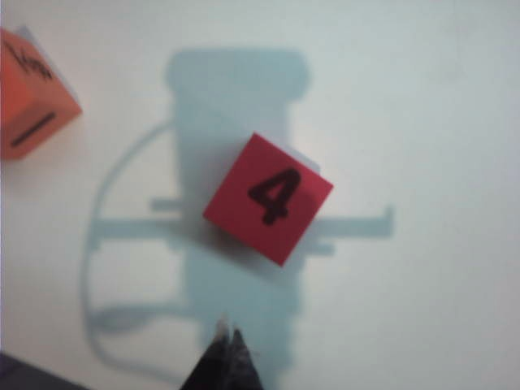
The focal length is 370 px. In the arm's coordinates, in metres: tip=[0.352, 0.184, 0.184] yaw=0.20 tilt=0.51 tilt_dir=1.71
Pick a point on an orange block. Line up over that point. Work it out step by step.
Orange block: at (38, 105)
Where the gripper would land: (246, 240)
Offset right in the image ~ -0.106 m
Offset up in the image ~ 0.078 m
Image right, in the arm's axes = (cos(yaw), sin(yaw)) = (cos(0.20), sin(0.20)) = (0.980, 0.199)
Image up, in the arm's axes = (-sin(yaw), cos(yaw)) = (-0.199, 0.980)
Move = offset right * image right + offset up * image up = -0.106 * (0.980, 0.199) + 0.078 * (-0.199, 0.980) = (-0.119, 0.055) m
New position = tip + move = (0.352, 0.184) + (-0.119, 0.055) = (0.233, 0.239) m
Distance to move = sqrt((-0.119)**2 + 0.055**2) = 0.131 m
Lined up already (within 0.02 m)? 0.131 >= 0.02, so no
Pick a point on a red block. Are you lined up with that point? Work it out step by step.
Red block: at (270, 197)
Where the gripper would land: (246, 240)
Offset right in the image ~ 0.013 m
Offset up in the image ~ 0.032 m
Image right, in the arm's axes = (cos(yaw), sin(yaw)) = (cos(0.20), sin(0.20)) = (0.980, 0.199)
Image up, in the arm's axes = (-sin(yaw), cos(yaw)) = (-0.199, 0.980)
Move = offset right * image right + offset up * image up = 0.013 * (0.980, 0.199) + 0.032 * (-0.199, 0.980) = (0.006, 0.034) m
New position = tip + move = (0.352, 0.184) + (0.006, 0.034) = (0.358, 0.218) m
Distance to move = sqrt(0.006**2 + 0.034**2) = 0.035 m
Lined up (within 0.02 m)? 0.035 >= 0.02, so no
